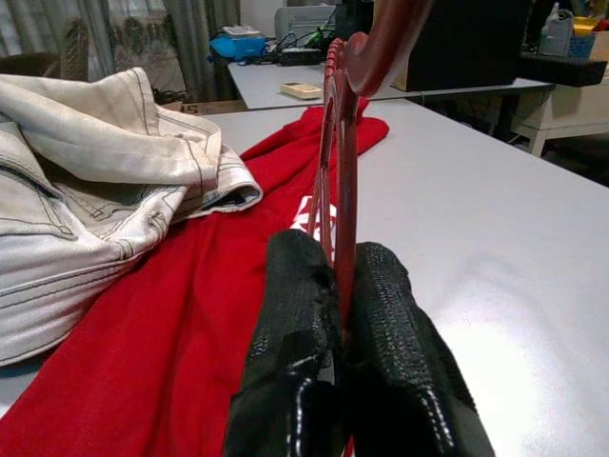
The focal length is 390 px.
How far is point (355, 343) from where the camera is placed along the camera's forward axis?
0.211 ft

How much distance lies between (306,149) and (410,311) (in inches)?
16.02

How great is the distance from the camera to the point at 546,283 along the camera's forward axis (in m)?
0.270

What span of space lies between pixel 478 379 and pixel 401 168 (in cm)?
29.2

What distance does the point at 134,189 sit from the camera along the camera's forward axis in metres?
0.279

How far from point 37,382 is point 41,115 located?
0.518 ft

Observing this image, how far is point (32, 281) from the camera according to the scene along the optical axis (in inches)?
7.45

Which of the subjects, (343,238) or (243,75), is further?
(243,75)

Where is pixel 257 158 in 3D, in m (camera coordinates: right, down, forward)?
(-0.056, -0.076, 0.439)

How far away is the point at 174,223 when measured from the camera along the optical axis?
30.3cm

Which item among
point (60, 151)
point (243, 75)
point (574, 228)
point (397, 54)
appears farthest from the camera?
point (243, 75)

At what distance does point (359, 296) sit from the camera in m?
0.070

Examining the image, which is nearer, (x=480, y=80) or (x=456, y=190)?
(x=456, y=190)

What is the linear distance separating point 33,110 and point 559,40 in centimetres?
104.1

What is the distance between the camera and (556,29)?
87.5 cm

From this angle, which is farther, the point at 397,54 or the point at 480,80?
the point at 480,80

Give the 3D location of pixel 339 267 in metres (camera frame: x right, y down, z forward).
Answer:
(0.006, 0.008, 0.074)

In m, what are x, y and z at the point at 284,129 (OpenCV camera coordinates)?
(-0.028, -0.119, 0.484)

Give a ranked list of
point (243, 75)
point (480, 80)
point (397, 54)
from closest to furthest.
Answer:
point (397, 54)
point (480, 80)
point (243, 75)

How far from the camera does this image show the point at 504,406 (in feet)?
0.627

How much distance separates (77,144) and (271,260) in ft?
0.747

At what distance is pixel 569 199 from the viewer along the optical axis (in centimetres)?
37.8

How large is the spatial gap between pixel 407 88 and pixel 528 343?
2.260 feet
